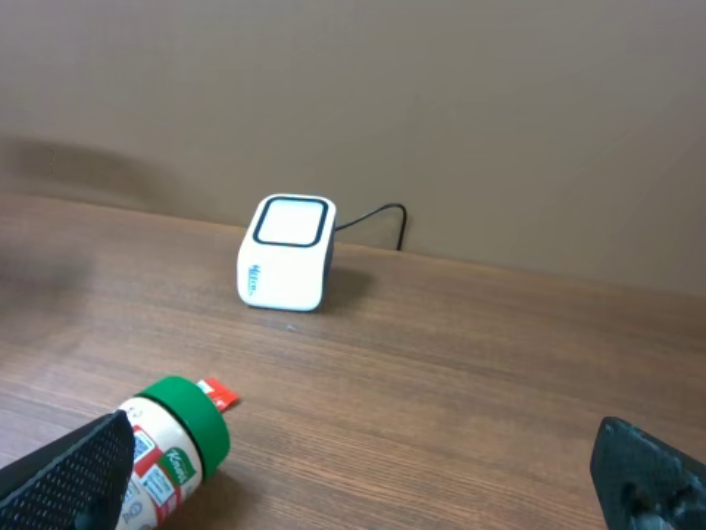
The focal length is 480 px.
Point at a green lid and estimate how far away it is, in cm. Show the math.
Location: (172, 392)
Endpoints: (161, 380), (223, 459)
Apparent span = √((223 - 161)² + (459 - 380)²) = 100 px
Physical span ≈ 5.7 cm
Depth = focal length · physical span / apparent span = 480 · 5.7 / 100 = 27.4 cm
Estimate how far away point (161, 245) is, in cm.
62.8
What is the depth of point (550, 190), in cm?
56.7
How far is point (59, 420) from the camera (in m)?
0.345
